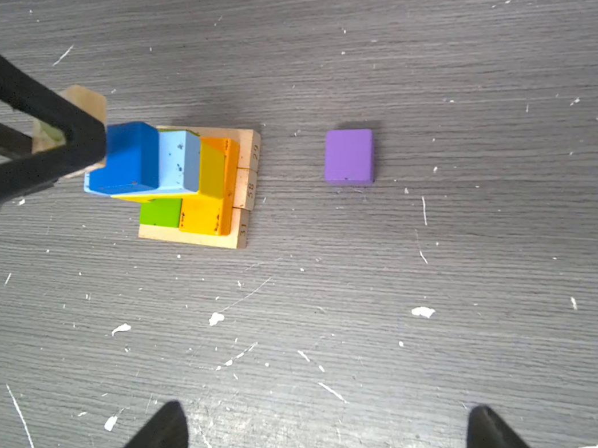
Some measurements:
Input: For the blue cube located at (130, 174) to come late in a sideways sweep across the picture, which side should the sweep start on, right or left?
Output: right
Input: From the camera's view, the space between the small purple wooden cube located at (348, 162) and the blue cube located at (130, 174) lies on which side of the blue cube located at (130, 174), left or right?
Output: right
